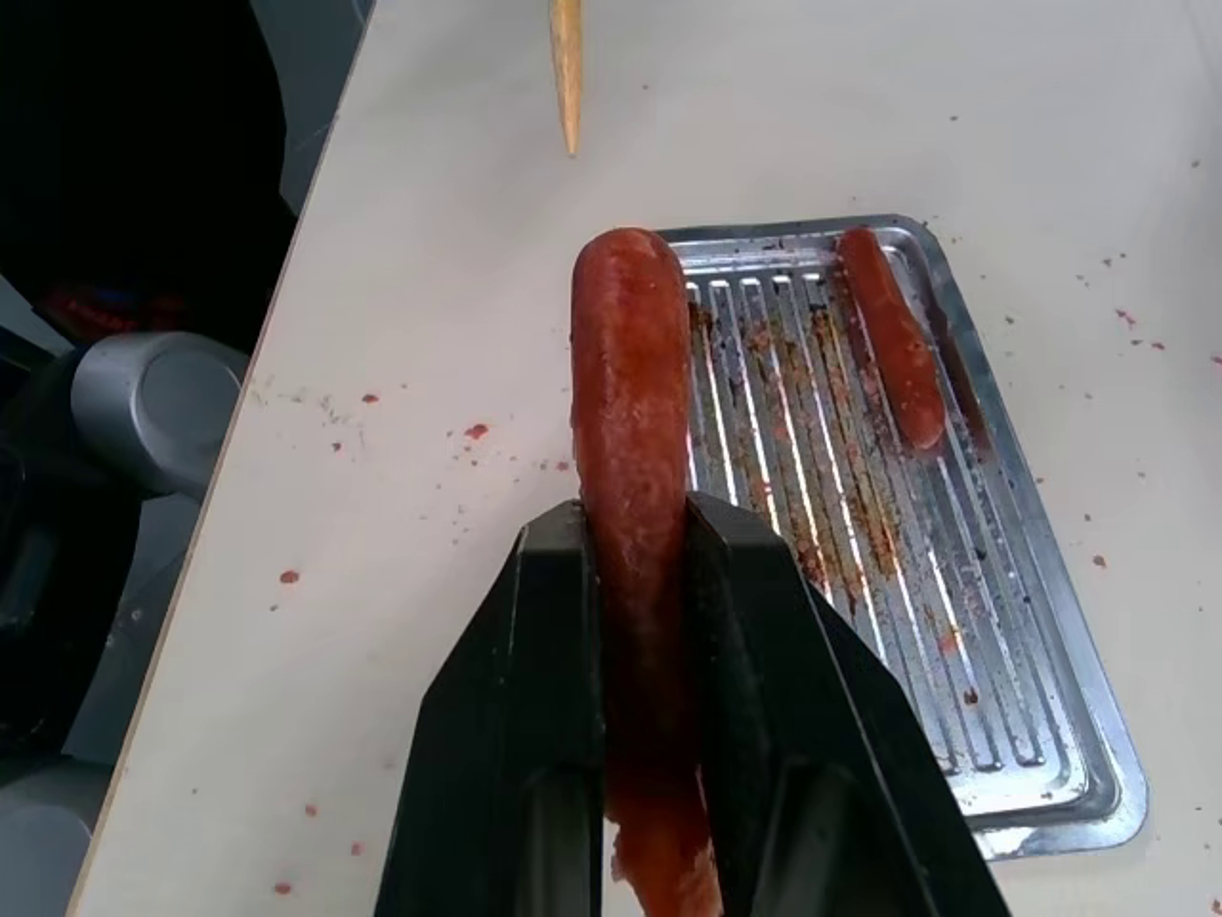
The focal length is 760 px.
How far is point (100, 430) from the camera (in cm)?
38.0
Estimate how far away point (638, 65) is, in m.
0.34
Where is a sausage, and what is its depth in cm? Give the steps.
Pixel: (902, 352)
Endpoints: (873, 345), (920, 329)
Apparent size = sqrt((920 - 873)^2 + (345 - 329)^2) = 50 px
True size ≈ 1.6 cm
Depth = focal length * true size / apparent size = 760 * 1.6 / 50 = 24.3 cm
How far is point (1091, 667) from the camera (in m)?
0.22
